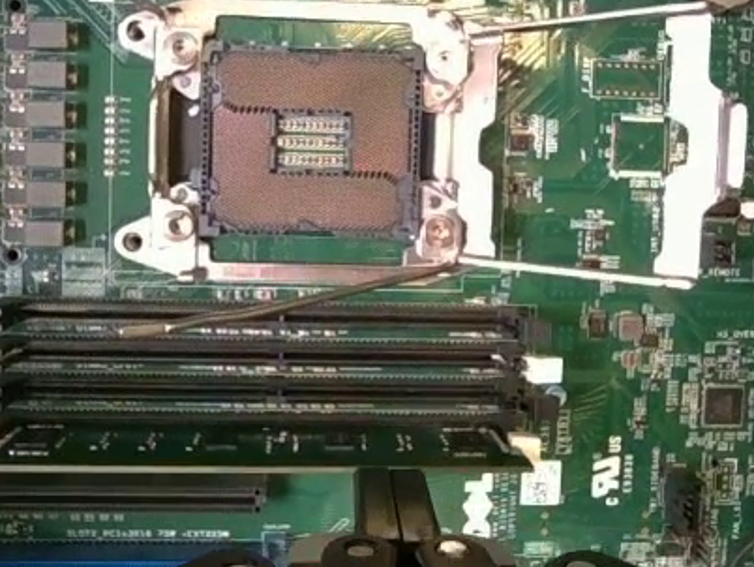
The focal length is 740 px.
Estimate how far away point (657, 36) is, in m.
0.21
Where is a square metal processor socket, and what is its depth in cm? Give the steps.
Position in the image: (308, 128)
Edges: (206, 138), (420, 141)
Size in pixels = √((420 - 206)² + (141 - 138)²) = 214 px
Physical size ≈ 5.8 cm
Distance = focal length × physical size / size in pixels = 740 × 5.8 / 214 = 20.1 cm
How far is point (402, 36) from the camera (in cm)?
20.2
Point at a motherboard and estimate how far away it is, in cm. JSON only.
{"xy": [482, 57], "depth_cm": 19.3}
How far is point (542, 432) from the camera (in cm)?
19.3
